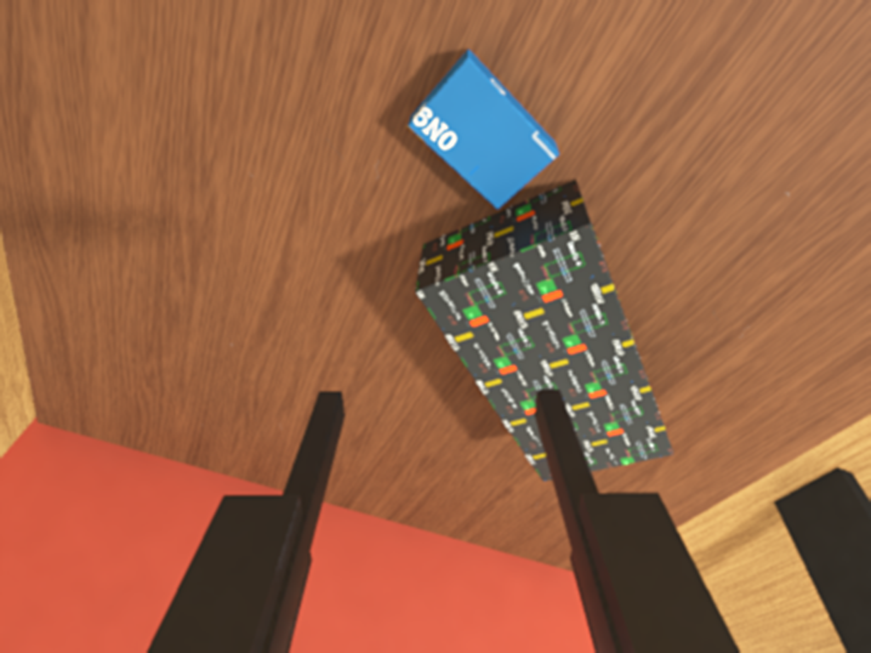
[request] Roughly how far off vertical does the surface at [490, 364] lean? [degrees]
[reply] 90
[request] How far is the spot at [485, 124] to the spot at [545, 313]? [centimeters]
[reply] 12
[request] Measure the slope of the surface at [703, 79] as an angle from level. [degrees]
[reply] 0
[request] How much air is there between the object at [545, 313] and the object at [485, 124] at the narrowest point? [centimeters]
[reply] 1
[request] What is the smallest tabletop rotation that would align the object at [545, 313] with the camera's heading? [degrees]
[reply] 32
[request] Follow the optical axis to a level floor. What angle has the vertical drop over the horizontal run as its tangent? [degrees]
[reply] 49
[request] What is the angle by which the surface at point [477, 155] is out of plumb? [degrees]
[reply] 90
